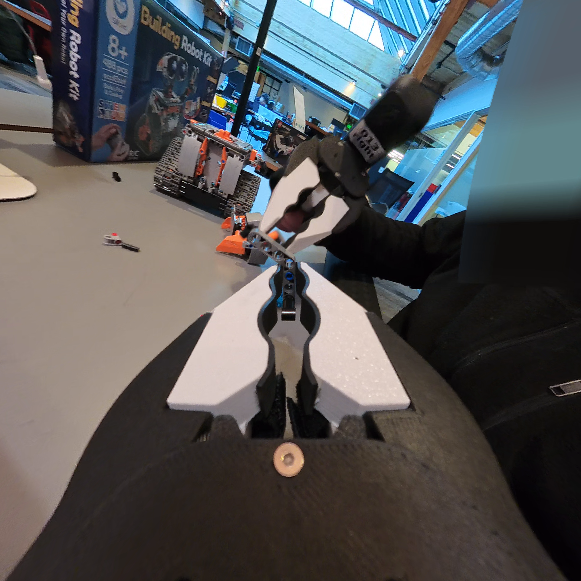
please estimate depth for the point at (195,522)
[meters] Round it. Depth: 0.04 meters.
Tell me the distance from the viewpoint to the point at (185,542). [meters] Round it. 0.04 meters, roughly.
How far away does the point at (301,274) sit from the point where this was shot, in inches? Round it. Approximately 5 inches.
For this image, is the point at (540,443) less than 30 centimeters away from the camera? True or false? true
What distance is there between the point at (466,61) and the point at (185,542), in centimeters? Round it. Roughly 532 centimeters.
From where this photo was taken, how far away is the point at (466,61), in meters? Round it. I'd estimate 3.43 meters.
